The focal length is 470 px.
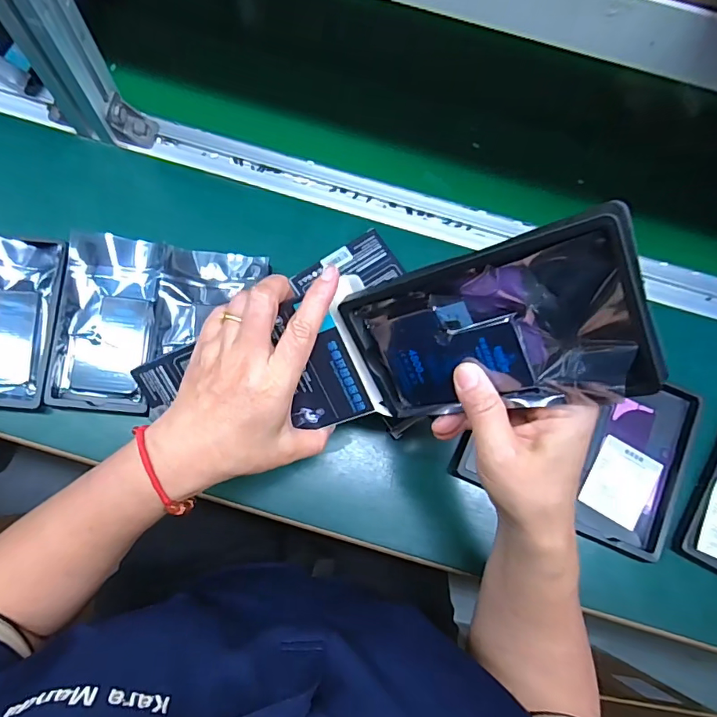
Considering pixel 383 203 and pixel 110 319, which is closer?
pixel 110 319

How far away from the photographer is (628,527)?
42.9cm

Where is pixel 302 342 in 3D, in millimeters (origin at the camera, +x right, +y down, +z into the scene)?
(-36, -8, 292)

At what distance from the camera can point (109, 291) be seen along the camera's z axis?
0.43 metres

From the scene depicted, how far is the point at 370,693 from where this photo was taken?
0.23 m

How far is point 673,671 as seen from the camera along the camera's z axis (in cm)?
104.7

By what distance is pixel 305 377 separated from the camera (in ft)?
1.08

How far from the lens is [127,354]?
41.7 cm

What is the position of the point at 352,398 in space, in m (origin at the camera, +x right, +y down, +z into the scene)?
(-0.006, 0.031, 0.332)

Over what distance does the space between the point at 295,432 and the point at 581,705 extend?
0.28 metres

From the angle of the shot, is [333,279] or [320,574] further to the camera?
[320,574]

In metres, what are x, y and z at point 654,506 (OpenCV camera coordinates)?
(0.261, 0.135, 0.433)

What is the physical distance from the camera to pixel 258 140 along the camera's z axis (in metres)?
0.78

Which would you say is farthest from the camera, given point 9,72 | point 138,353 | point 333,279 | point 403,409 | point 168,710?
point 9,72

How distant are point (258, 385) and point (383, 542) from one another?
8.06 inches

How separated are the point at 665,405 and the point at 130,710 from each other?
1.588 ft

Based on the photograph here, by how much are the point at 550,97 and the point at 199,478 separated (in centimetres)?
77.9

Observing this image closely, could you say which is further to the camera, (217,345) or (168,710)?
(217,345)

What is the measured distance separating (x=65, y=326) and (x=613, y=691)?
1.01m

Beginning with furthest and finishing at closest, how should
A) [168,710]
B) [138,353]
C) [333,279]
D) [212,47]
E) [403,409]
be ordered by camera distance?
[212,47] > [138,353] > [403,409] > [333,279] > [168,710]

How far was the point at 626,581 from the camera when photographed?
1.419ft

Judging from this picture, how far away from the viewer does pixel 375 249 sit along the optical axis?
45.4 centimetres

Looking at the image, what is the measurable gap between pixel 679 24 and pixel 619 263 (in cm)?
17.9
